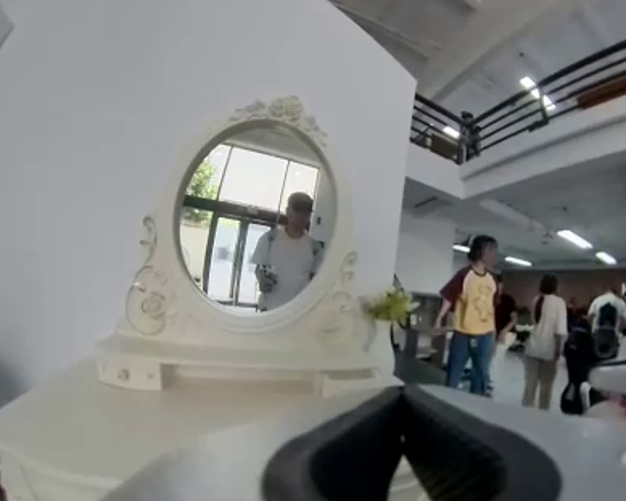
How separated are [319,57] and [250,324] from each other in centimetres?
104.1

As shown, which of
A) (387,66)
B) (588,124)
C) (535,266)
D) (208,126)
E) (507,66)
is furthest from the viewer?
(535,266)

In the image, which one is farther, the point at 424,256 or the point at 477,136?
the point at 424,256

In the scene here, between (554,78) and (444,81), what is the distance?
2.20 meters

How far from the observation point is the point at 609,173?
5.012 feet

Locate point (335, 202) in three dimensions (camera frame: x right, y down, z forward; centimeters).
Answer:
(7.1, -16.2, 81.5)

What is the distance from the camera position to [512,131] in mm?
2471

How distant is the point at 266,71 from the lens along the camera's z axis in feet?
2.71

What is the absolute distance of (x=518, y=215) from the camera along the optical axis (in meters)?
3.34

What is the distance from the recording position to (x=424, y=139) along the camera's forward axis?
10.594 ft

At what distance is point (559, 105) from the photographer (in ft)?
5.80

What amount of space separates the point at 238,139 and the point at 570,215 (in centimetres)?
514.9

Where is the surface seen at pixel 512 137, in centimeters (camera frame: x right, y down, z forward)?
(234.4, -149.4, 219.8)

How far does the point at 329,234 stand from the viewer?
0.81m

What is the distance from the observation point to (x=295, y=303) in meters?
0.78

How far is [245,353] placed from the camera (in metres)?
0.71

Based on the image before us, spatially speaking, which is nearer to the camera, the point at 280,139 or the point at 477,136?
the point at 280,139

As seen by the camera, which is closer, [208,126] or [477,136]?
[208,126]

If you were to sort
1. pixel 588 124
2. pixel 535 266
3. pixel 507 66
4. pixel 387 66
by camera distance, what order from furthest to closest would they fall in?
pixel 535 266 > pixel 507 66 > pixel 588 124 > pixel 387 66

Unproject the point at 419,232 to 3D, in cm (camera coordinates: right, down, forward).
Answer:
(203.9, -37.3, 441.4)

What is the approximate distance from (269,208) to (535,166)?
2.90 metres

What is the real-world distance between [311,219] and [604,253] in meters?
7.12

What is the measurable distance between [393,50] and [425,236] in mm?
3935
